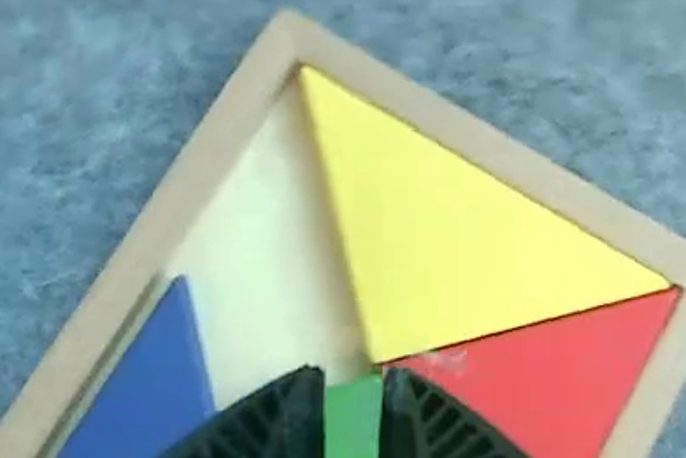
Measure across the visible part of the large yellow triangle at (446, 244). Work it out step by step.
True size ≈ 5.0 cm
Opposite edges: (378, 361), (488, 175)
Size in the image = √((488 − 378)² + (361 − 175)²) = 216 px
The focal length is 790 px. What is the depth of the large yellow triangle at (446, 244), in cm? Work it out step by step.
Distance from the camera = focal length × true size ÷ size in the image = 790 × 5.0 ÷ 216 = 18.3 cm
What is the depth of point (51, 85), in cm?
18.9
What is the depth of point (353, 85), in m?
0.19
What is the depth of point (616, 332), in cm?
17.8
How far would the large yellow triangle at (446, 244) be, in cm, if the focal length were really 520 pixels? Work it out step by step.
Distance from the camera = focal length × true size ÷ size in the image = 520 × 5.0 ÷ 216 = 12.0 cm
